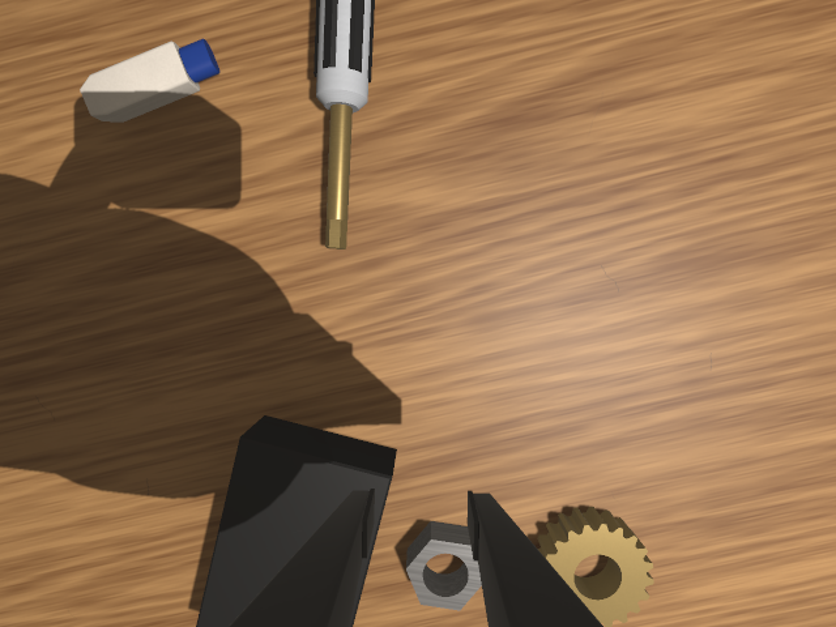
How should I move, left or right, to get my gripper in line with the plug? left
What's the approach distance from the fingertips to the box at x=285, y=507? about 0.037m
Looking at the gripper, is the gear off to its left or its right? right
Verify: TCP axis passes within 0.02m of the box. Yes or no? no
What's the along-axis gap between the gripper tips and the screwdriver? about 0.045m
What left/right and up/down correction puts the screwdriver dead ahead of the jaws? left by 0.027m / up by 0.119m
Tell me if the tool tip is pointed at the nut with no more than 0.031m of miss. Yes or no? no
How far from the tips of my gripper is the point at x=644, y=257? about 0.123m
